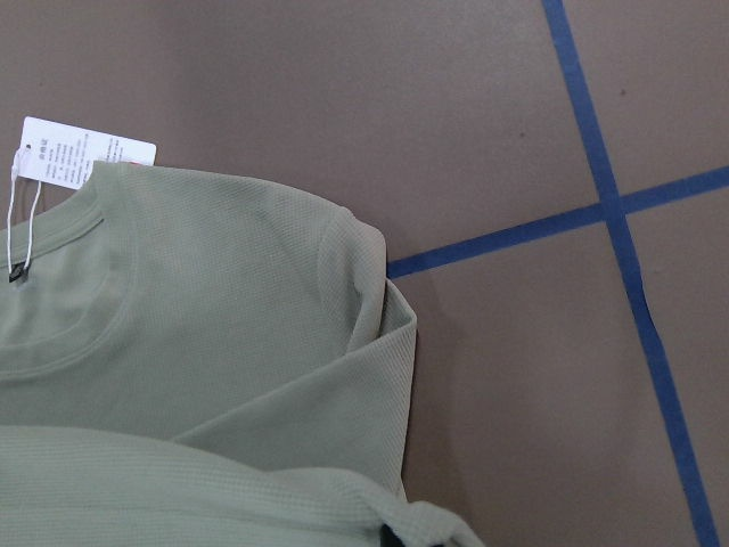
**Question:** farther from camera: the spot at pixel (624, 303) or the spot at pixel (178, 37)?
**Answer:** The spot at pixel (178, 37)

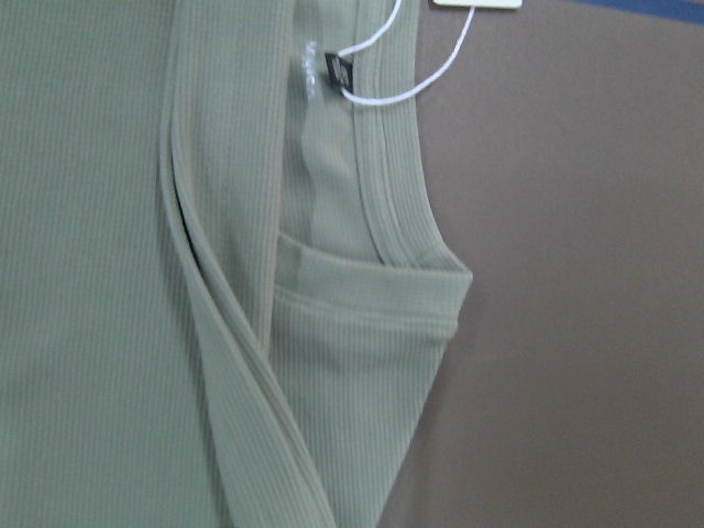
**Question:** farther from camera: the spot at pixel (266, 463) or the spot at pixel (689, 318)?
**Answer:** The spot at pixel (689, 318)

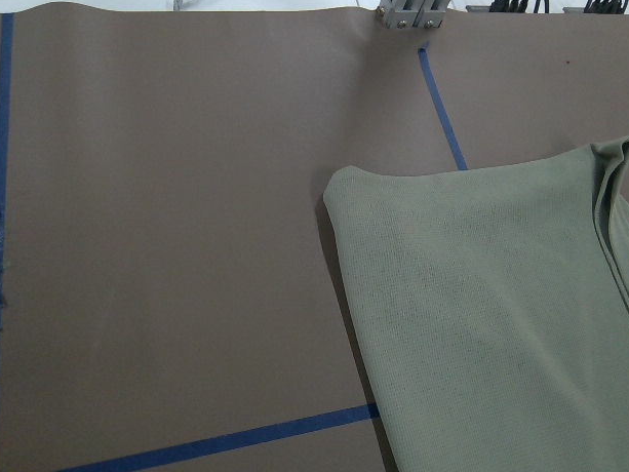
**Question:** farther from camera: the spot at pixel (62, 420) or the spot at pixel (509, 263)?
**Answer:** The spot at pixel (509, 263)

